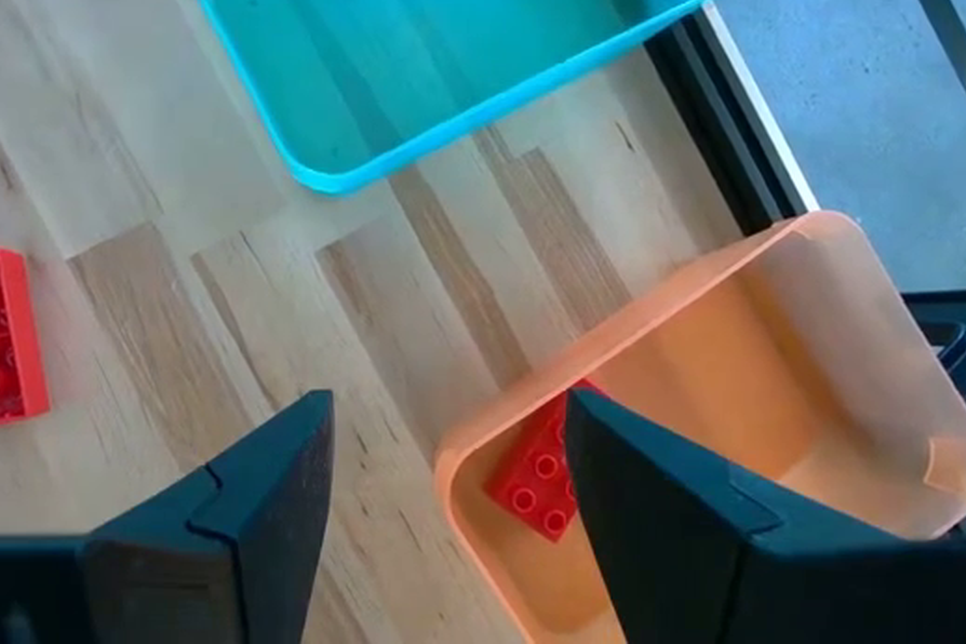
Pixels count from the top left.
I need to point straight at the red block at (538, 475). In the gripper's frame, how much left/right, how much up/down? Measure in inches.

Right 1.8 in / down 3.6 in

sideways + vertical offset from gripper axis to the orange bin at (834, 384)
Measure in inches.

Right 7.4 in / down 2.8 in

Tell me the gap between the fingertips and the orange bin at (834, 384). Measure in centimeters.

25.0 cm

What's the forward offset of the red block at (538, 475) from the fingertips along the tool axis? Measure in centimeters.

10.9 cm

